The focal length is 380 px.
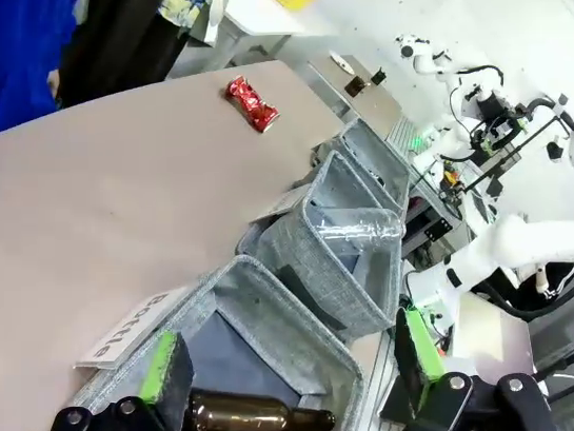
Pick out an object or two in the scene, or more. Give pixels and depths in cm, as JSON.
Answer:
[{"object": "red can", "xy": [253, 104], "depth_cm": 75.7}]

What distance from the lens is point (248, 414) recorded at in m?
0.328

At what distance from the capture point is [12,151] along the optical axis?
1.191 ft

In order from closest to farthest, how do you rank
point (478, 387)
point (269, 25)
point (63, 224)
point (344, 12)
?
point (478, 387) < point (63, 224) < point (269, 25) < point (344, 12)

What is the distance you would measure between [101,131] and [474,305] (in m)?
1.227

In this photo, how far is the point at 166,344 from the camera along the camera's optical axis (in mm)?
124

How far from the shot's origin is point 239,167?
0.650 meters

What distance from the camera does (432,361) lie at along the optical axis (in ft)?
0.343

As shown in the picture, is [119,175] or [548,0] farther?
[548,0]

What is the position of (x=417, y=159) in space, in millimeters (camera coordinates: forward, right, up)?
(2058, 735, 317)

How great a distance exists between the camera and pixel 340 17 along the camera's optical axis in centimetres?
316.5

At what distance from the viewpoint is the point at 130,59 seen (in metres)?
0.847

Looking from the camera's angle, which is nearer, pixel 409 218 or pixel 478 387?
pixel 478 387

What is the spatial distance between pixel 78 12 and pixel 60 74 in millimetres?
165

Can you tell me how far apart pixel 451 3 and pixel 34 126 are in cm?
336.6

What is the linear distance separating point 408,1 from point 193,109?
3.041m

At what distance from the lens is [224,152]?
2.128ft

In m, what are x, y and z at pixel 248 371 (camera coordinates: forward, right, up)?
(0.419, -0.045, -0.181)
